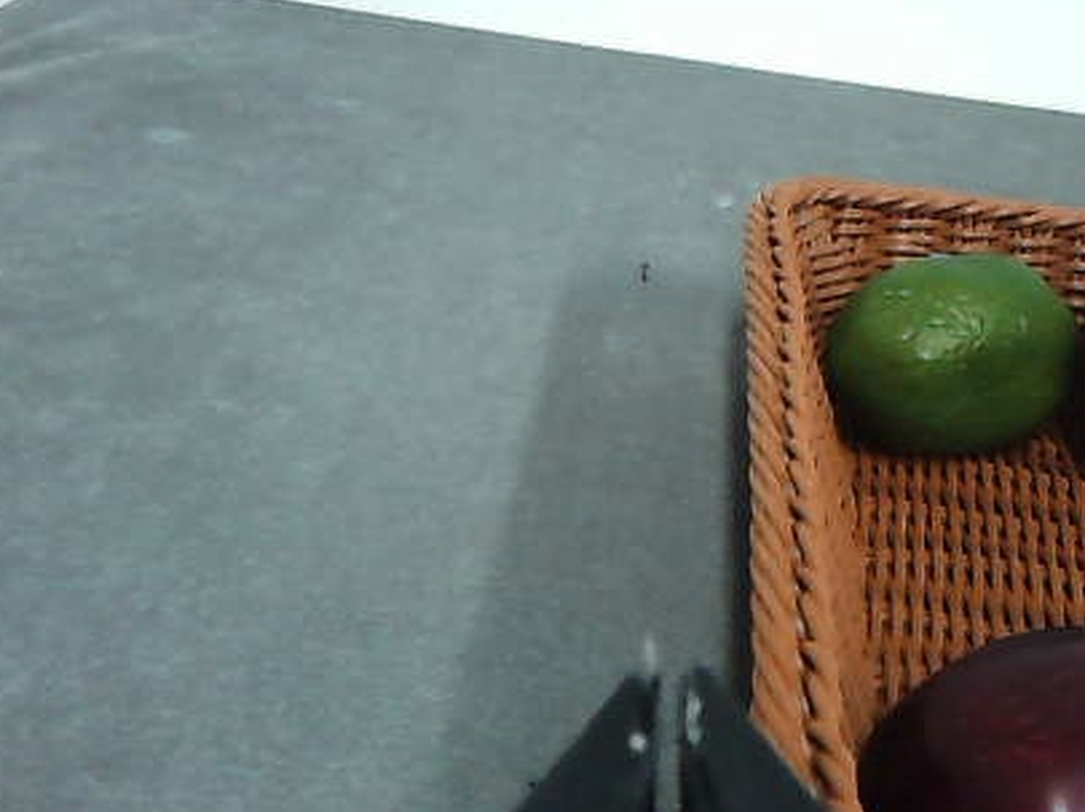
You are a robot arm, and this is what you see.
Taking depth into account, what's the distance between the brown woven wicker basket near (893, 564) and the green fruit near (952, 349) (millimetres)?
62 mm
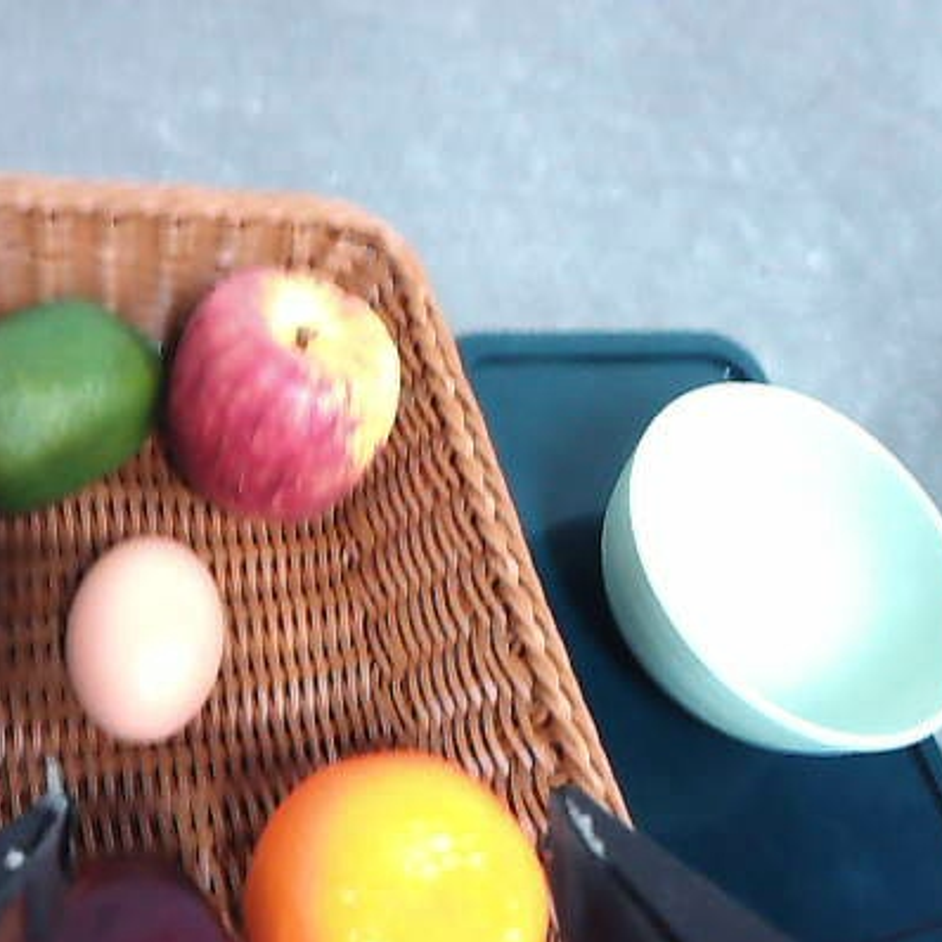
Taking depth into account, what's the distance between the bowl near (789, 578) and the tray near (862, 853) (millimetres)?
106 mm
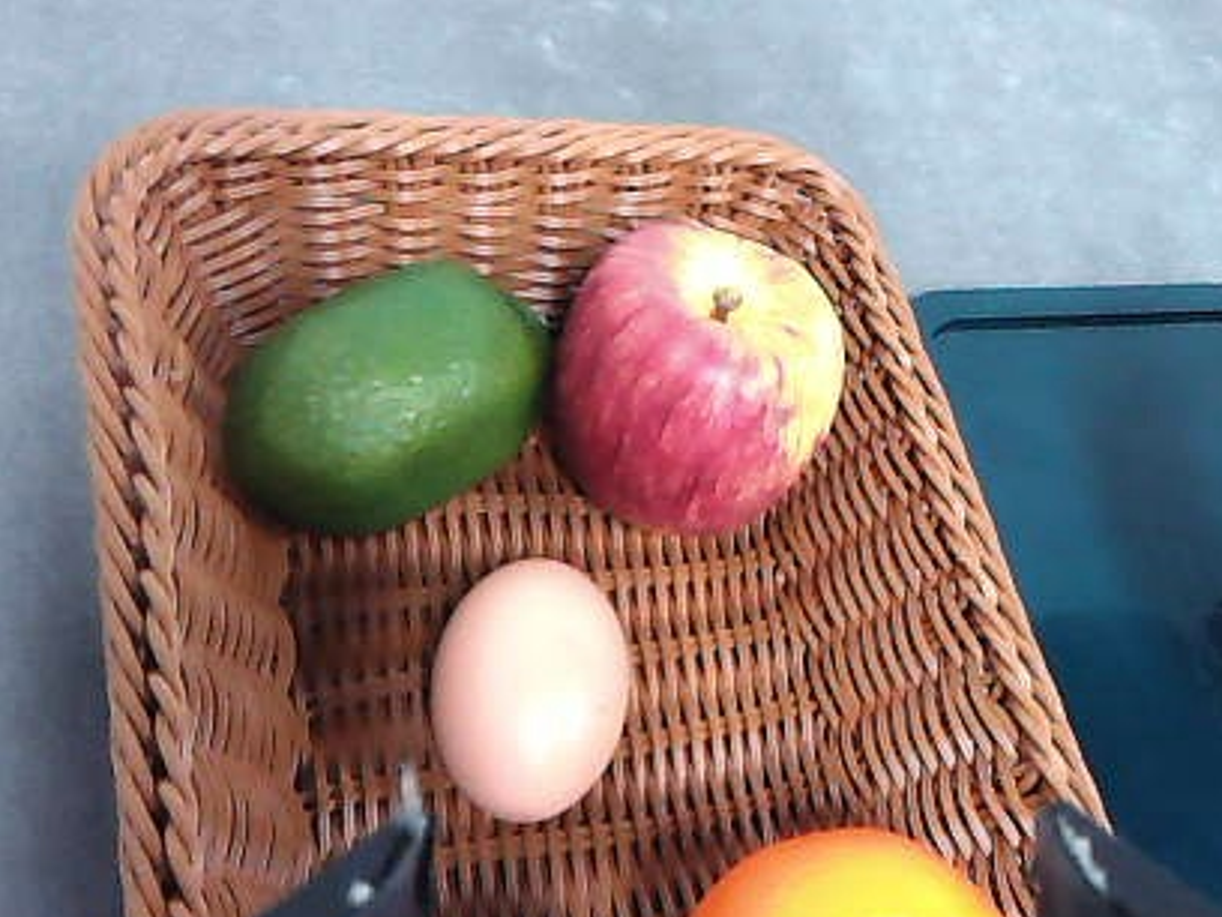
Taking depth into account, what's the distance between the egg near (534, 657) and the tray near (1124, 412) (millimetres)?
244 mm
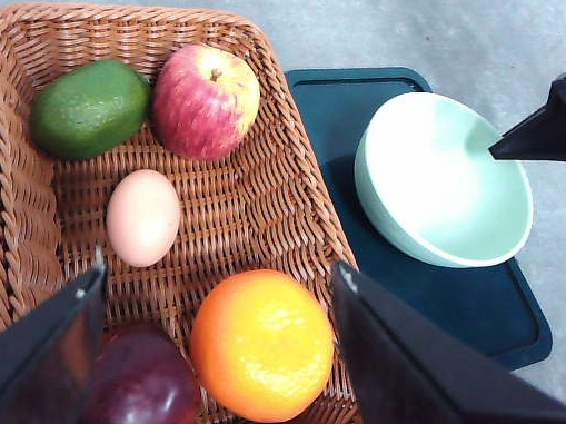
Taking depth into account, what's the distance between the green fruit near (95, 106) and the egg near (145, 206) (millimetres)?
67 mm
